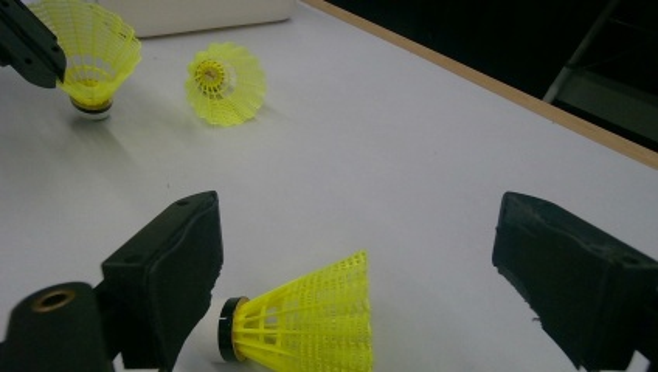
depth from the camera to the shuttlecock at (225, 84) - 28 centimeters
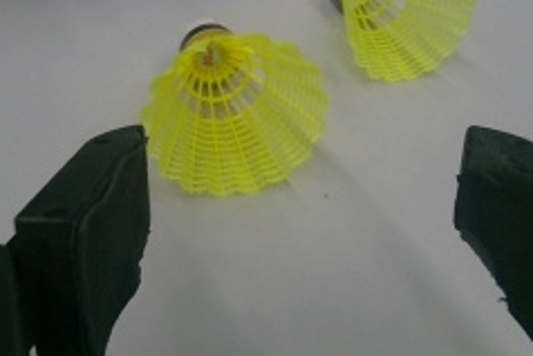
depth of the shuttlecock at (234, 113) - 20 centimeters
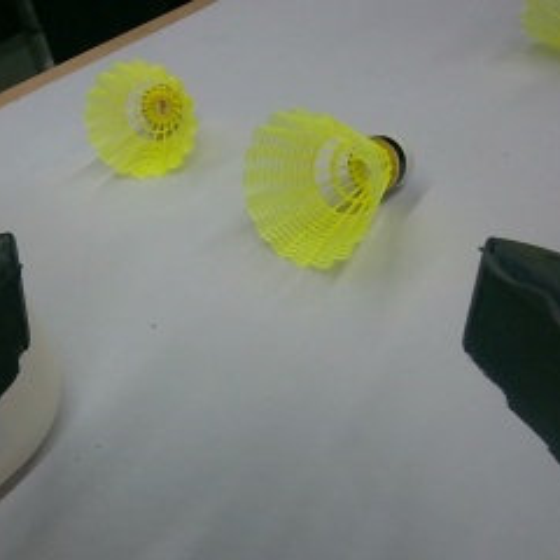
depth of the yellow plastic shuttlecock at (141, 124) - 30 centimeters
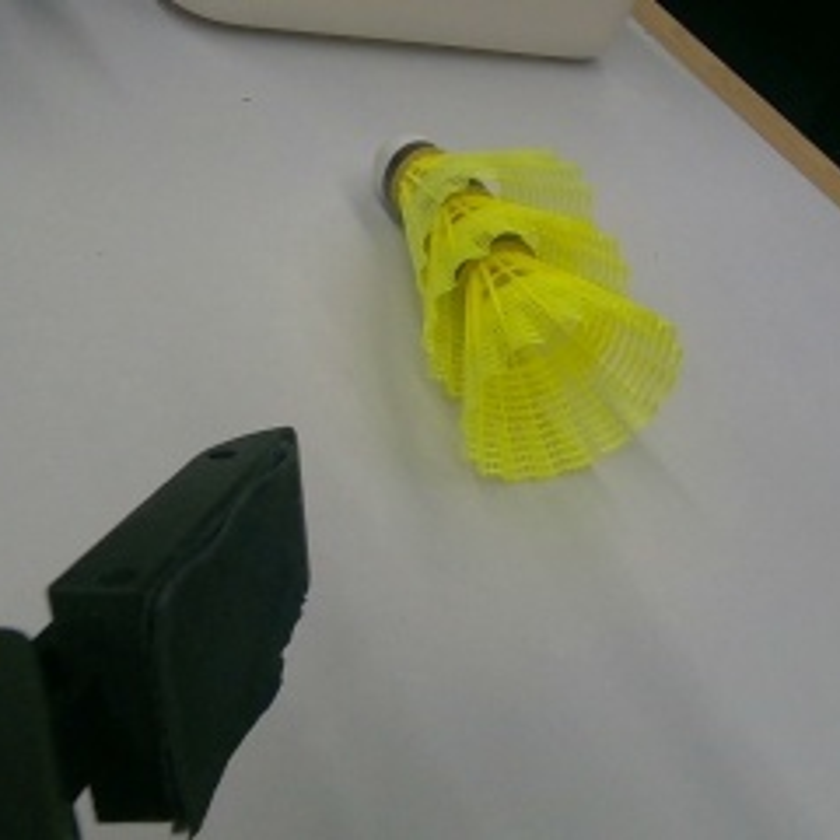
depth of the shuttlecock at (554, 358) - 23 centimeters
